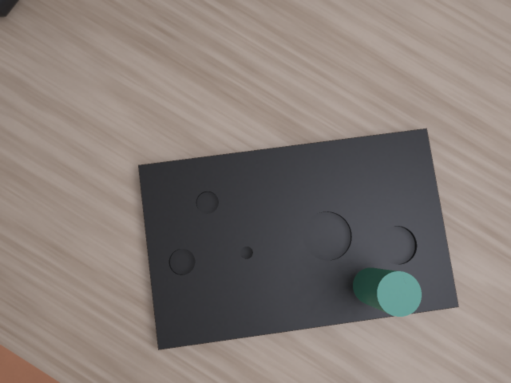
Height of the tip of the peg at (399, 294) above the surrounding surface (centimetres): 6.2
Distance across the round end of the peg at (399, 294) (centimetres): 2.6
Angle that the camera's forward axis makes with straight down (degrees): 7
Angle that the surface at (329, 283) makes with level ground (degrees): 0
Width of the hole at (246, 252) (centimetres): 0.9
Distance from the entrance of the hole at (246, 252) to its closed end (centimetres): 0.6
